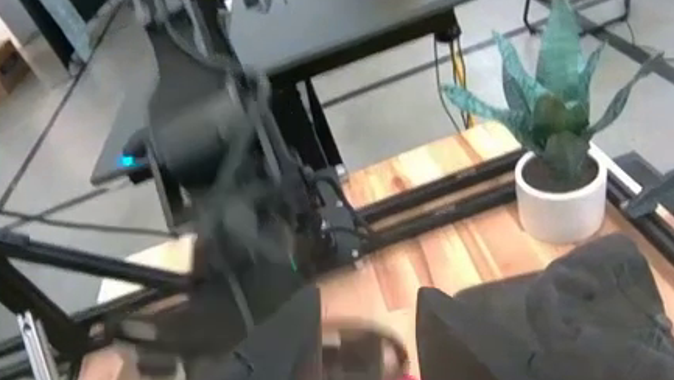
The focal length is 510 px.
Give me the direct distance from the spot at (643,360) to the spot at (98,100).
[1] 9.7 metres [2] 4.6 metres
[2] 4.6 metres
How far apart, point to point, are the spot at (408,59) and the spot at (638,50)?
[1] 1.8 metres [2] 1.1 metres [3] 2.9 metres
[2] 1.1 metres
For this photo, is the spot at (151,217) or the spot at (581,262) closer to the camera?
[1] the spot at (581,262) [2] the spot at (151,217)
[1] the spot at (581,262)
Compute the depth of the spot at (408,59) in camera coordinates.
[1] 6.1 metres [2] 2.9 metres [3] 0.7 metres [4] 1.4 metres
[2] 2.9 metres
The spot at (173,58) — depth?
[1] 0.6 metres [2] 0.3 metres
[2] 0.3 metres
